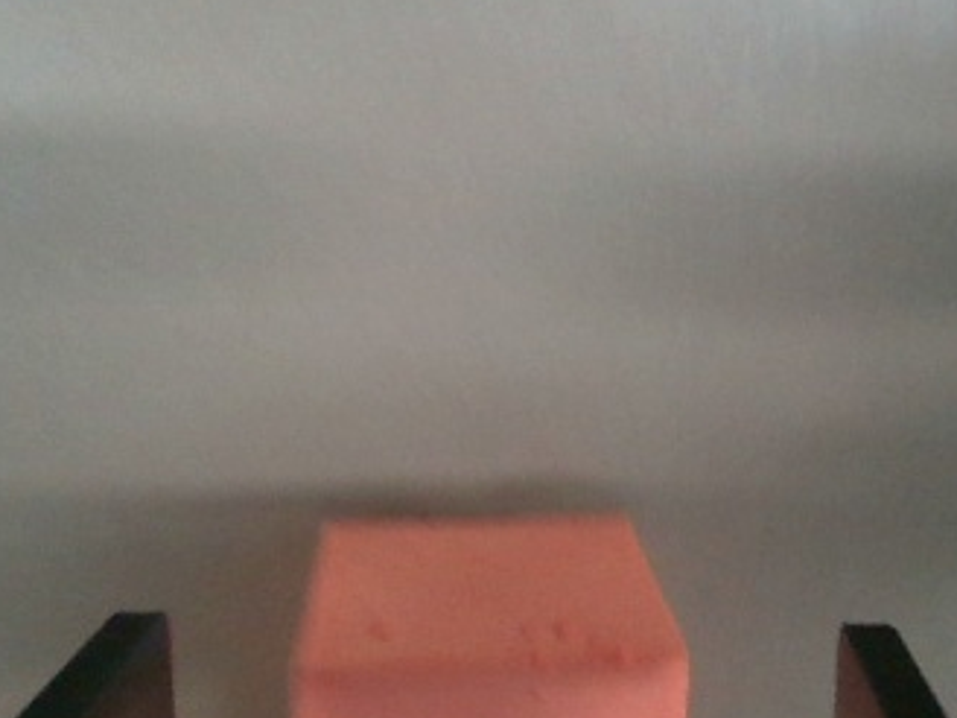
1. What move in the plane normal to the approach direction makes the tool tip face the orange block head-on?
left 0.3 cm, up 0.1 cm
